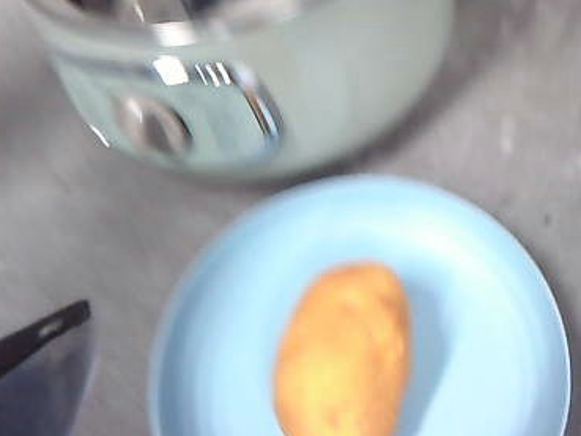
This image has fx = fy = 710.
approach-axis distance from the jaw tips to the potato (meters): 0.14
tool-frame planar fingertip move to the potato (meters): 0.00 to the left; 0.11 down
